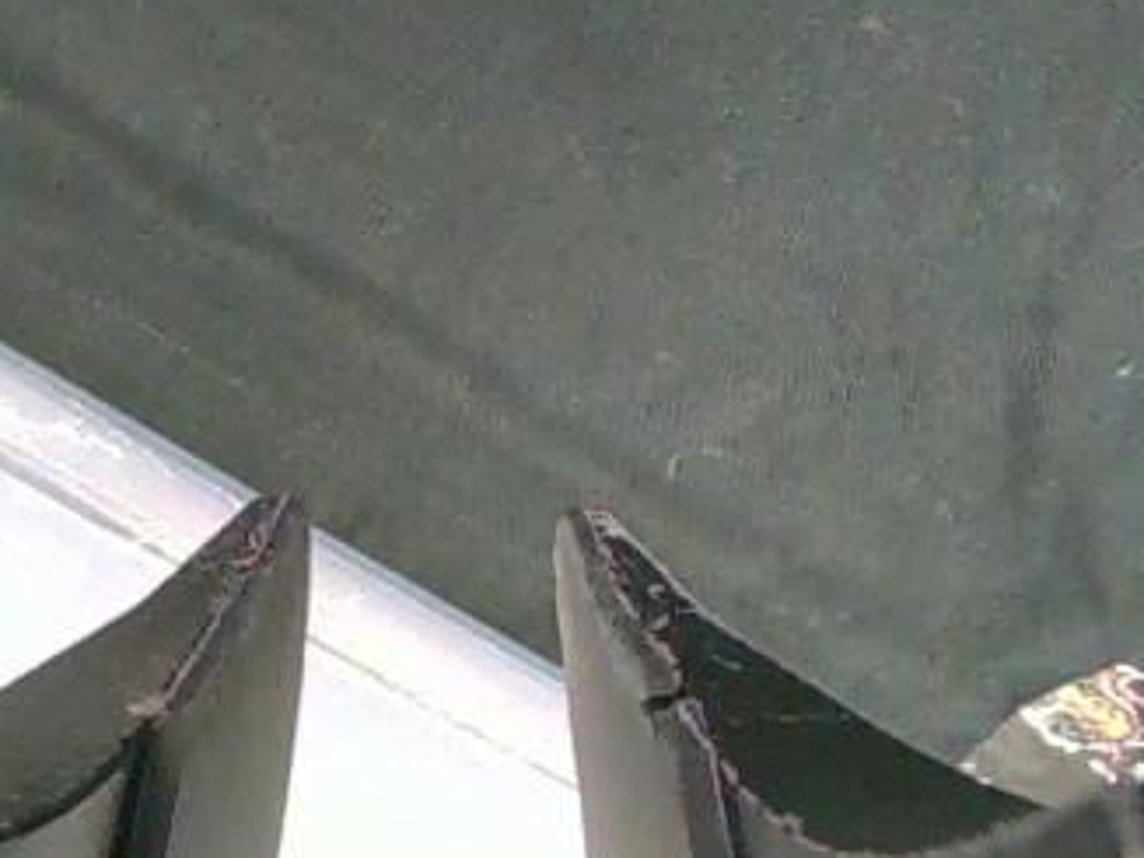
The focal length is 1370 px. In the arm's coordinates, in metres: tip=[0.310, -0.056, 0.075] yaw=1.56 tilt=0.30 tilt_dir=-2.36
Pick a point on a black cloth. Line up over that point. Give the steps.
Black cloth: pixel (837, 47)
Going straight down, the gripper lands at: (535, 228)
Error right in the image ≈ 0.038 m
Error up in the image ≈ 0.033 m
Image right, in the arm's axes = (cos(yaw), sin(yaw)) = (cos(1.56), sin(1.56)) = (0.011, 1.000)
Image up, in the arm's axes = (-sin(yaw), cos(yaw)) = (-1.000, 0.011)
Move = error right × image right + error up × image up = 0.038 × (0.011, 1.000) + 0.033 × (-1.000, 0.011) = (-0.033, 0.038) m
Goal = tip + move = (0.310, -0.056) + (-0.033, 0.038) = (0.277, -0.018) m
Length of the move = √((-0.033)² + 0.038²) = 0.050 m
Lined up before the move (within 0.02 m)? 0.050 ≥ 0.02, so no
